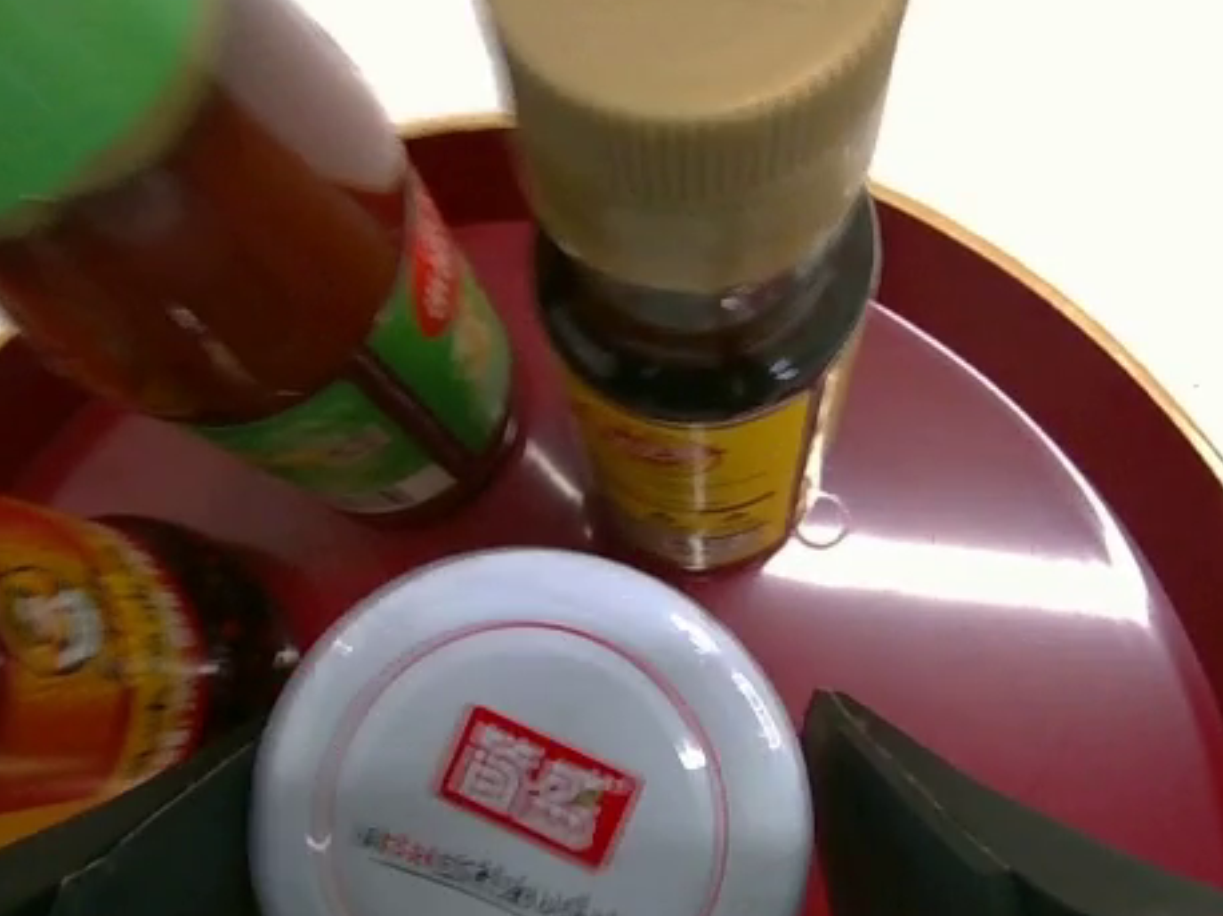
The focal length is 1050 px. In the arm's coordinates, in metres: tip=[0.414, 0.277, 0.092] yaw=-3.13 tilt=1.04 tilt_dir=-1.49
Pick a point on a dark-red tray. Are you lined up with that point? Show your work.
Dark-red tray: pixel (1053, 596)
Going straight down, the gripper lands at: (562, 722)
Offset right in the image ≈ 0.087 m
Offset up in the image ≈ 0.024 m
Image right, in the arm's axes = (cos(yaw), sin(yaw)) = (cos(-3.13), sin(-3.13)) = (-1.000, -0.012)
Image up, in the arm's axes = (-sin(yaw), cos(yaw)) = (0.012, -1.000)
Move = offset right * image right + offset up * image up = 0.087 * (-1.000, -0.012) + 0.024 * (0.012, -1.000) = (-0.087, -0.025) m
Goal = tip + move = (0.414, 0.277) + (-0.087, -0.025) = (0.327, 0.252) m
Length of the move = sqrt((-0.087)^2 + (-0.025)^2) = 0.091 m
Lined up (within 0.02 m)? 0.091 >= 0.02, so no
